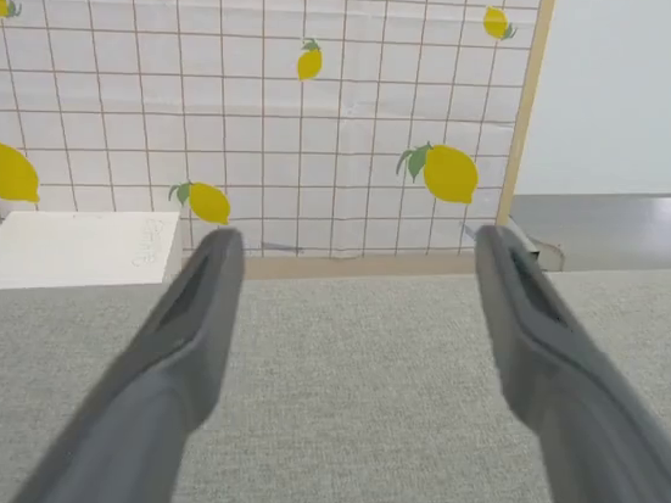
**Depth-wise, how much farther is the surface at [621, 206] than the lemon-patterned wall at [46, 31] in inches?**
18.0

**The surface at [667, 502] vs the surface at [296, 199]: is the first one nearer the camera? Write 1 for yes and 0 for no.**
1

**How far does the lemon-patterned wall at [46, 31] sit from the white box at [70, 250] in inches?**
10.2

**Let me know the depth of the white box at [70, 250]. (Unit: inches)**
28.4

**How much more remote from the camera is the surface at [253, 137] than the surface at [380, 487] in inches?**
22.1

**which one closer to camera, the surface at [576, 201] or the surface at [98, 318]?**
surface at [98, 318]

